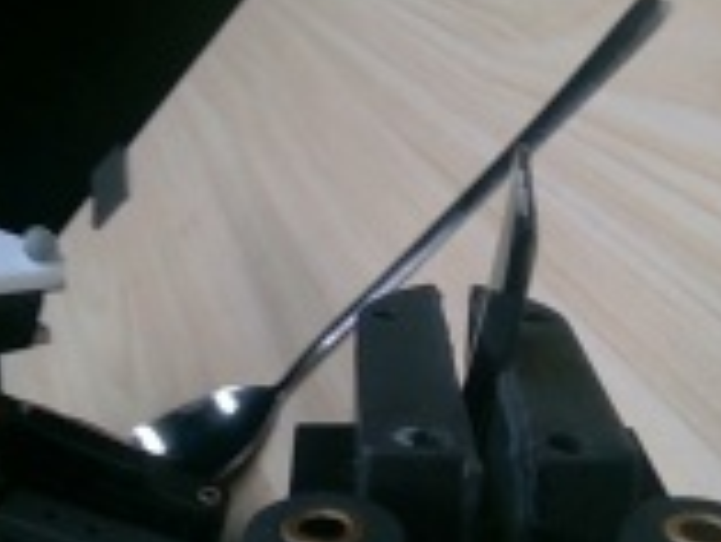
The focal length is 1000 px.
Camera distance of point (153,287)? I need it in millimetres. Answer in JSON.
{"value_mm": 351}
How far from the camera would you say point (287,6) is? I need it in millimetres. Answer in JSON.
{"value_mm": 390}
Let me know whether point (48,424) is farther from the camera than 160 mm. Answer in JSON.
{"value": true}
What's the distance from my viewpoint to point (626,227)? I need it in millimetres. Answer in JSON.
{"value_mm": 204}
